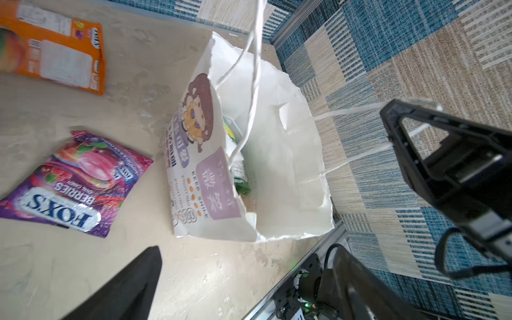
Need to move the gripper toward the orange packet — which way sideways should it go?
left

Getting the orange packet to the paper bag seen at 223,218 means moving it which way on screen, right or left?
right

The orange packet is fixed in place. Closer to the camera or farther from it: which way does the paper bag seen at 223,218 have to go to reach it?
farther

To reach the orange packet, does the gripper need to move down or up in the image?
up

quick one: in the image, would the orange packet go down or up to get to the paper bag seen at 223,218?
down

